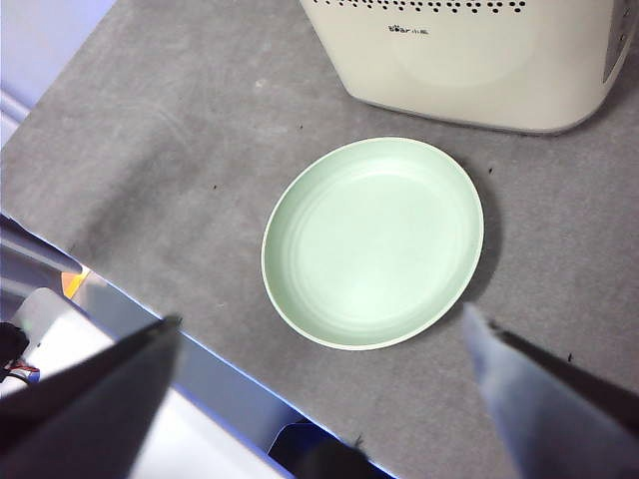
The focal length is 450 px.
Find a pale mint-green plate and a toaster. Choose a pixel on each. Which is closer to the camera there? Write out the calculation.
Pale mint-green plate: pixel (373, 235), depth ≈ 40.7 cm
Toaster: pixel (531, 65), depth ≈ 31.1 cm
Depths: 31.1 < 40.7
Closer: toaster
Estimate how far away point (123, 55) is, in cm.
73.2
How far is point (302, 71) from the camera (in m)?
0.546
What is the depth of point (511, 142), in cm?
39.6
